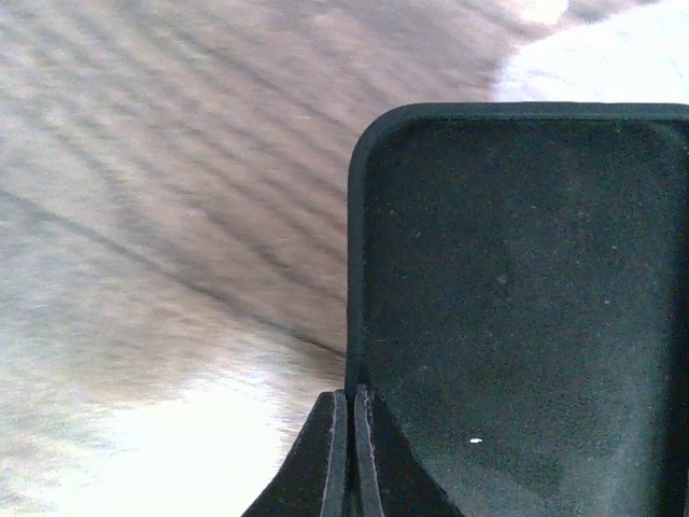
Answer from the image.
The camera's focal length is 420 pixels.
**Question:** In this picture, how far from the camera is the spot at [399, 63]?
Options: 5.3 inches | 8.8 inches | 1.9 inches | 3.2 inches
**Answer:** 5.3 inches

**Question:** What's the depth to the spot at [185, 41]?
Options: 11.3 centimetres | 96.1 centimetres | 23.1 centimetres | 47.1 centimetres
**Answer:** 11.3 centimetres

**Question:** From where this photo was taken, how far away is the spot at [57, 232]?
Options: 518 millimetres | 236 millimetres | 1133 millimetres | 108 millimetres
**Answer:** 108 millimetres

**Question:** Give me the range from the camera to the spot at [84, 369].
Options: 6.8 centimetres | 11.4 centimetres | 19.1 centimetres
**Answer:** 11.4 centimetres

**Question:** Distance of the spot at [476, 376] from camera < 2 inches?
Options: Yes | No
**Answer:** No

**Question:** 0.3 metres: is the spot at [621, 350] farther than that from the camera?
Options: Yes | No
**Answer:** No

